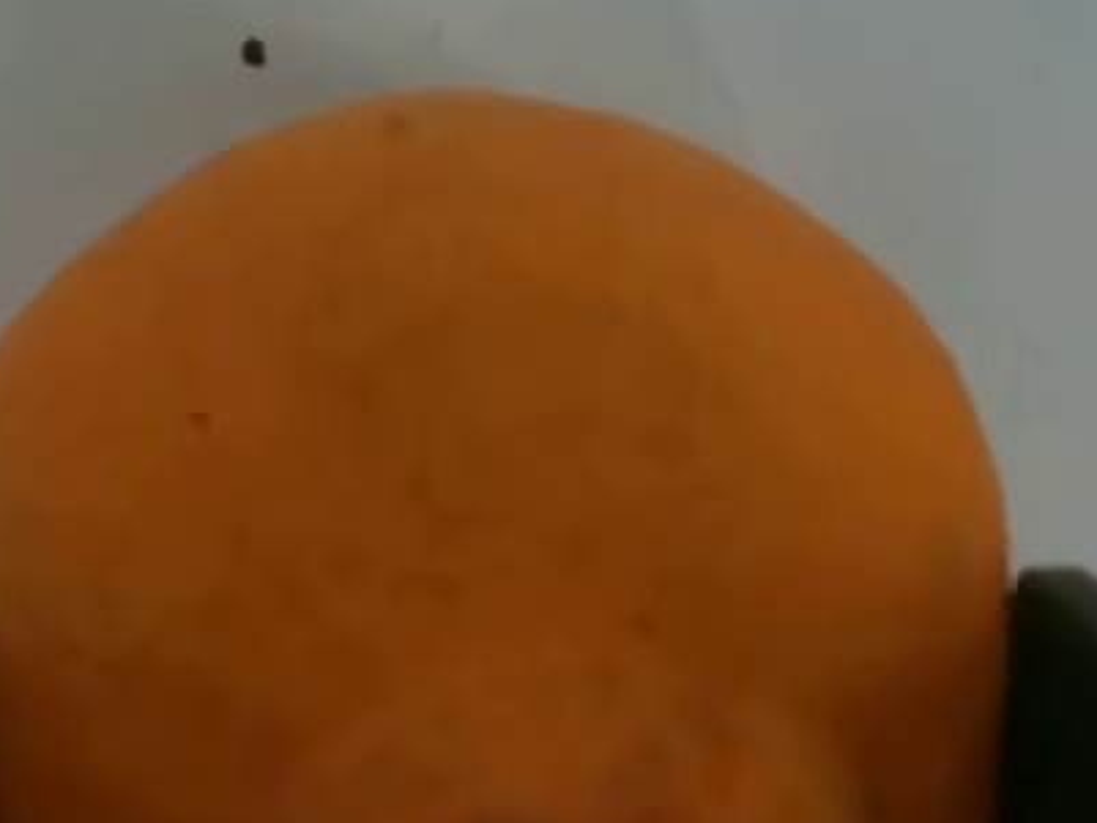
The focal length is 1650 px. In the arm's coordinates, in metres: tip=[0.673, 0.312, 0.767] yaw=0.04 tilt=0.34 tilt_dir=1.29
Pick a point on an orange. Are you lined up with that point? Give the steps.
Orange: at (460, 416)
Going straight down, the gripper lands at: (465, 695)
Offset right in the image: about -0.001 m
Offset up in the image: about 0.023 m
Image right, in the arm's axes = (cos(yaw), sin(yaw)) = (cos(0.04), sin(0.04)) = (0.999, 0.040)
Image up, in the arm's axes = (-sin(yaw), cos(yaw)) = (-0.040, 0.999)
Move = offset right * image right + offset up * image up = -0.001 * (0.999, 0.040) + 0.023 * (-0.040, 0.999) = (-0.002, 0.023) m
Target = tip + move = (0.673, 0.312) + (-0.002, 0.023) = (0.671, 0.335) m
Length of the move = sqrt((-0.002)^2 + 0.023^2) = 0.023 m
Lined up (within 0.02 m)? 0.023 >= 0.02, so no
